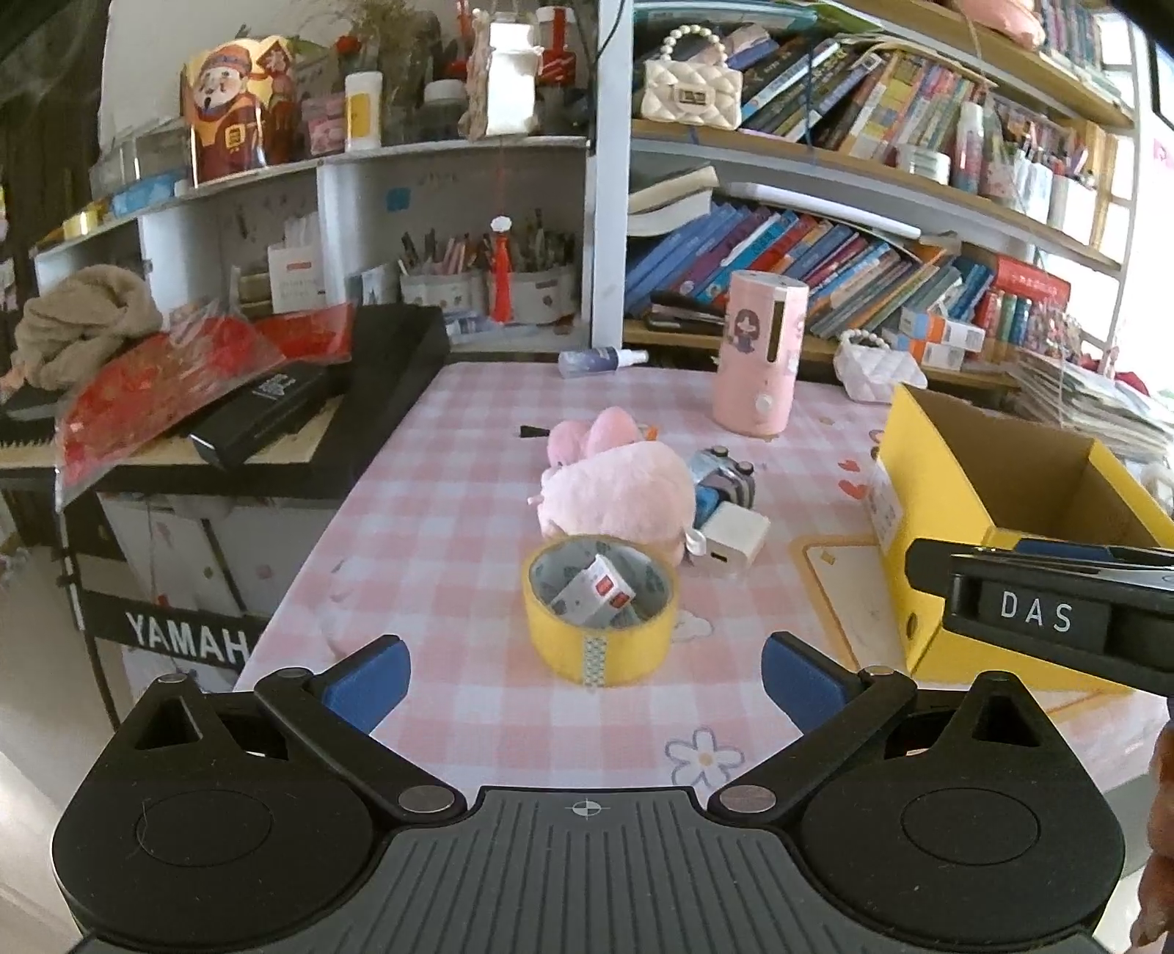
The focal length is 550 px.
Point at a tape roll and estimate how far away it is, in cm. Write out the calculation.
Pixel: (588, 657)
Edge pixels: (526, 611), (676, 611)
Span in the image = 676 − 526 = 150 px
True span ≈ 8.4 cm
Distance from the camera = focal length × true span ÷ span in the image = 550 × 8.4 ÷ 150 = 30.8 cm
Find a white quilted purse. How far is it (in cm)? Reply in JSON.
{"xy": [695, 94], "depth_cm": 53.6}
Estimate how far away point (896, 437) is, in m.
0.41
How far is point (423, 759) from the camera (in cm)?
25.5
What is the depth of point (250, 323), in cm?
64.9
